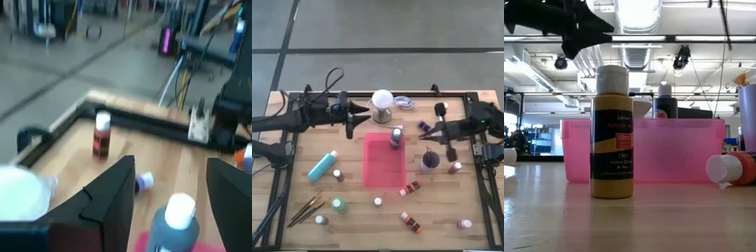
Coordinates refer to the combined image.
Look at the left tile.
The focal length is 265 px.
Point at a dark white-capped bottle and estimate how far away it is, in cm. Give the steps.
Pixel: (177, 222)
Endpoints: (152, 227), (197, 236)
Size in pixels = √((197 - 152)² + (236 - 227)²) = 46 px
Real size ≈ 4.5 cm
Depth = focal length · real size / size in pixels = 265 · 4.5 / 46 = 25.9 cm
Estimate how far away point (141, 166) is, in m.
0.56
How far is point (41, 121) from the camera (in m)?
2.20
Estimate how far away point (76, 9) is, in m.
4.22
